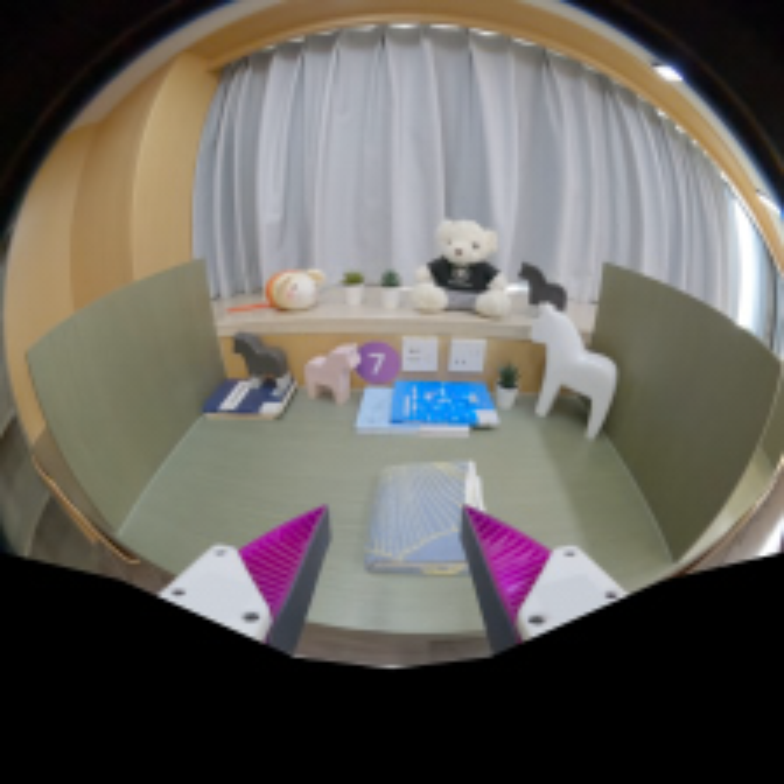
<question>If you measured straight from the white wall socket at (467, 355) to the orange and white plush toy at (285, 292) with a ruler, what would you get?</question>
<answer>498 mm</answer>
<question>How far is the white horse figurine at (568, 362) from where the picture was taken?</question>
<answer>597 mm</answer>
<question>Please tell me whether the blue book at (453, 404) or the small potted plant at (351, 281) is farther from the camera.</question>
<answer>the small potted plant</answer>
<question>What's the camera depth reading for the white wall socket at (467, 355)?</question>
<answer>743 mm</answer>
